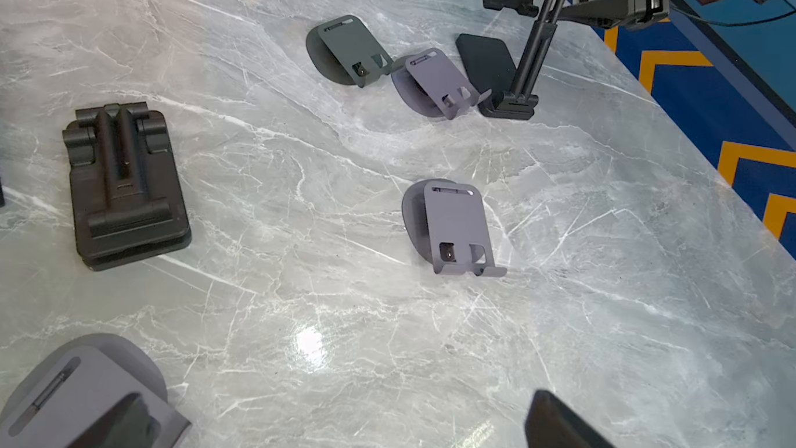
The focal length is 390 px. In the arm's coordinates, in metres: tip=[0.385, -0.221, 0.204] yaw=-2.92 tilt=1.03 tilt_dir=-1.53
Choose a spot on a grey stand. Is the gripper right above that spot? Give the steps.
Grey stand: at (67, 404)
Where the gripper would land: (260, 430)
Gap right in the picture ≈ -0.106 m
Gap up in the picture ≈ 0.011 m
Picture right, in the arm's axes = (cos(yaw), sin(yaw)) = (cos(-2.92), sin(-2.92)) = (-0.976, -0.220)
Picture up, in the arm's axes = (-sin(yaw), cos(yaw)) = (0.220, -0.976)
Move = gap right * picture right + gap up * picture up = -0.106 * (-0.976, -0.220) + 0.011 * (0.220, -0.976) = (0.106, 0.013) m
Target = tip + move = (0.385, -0.221) + (0.106, 0.013) = (0.491, -0.208) m
Length of the move = sqrt(0.106^2 + 0.013^2) = 0.107 m
Lined up (within 0.02 m)? 0.107 >= 0.02, so no
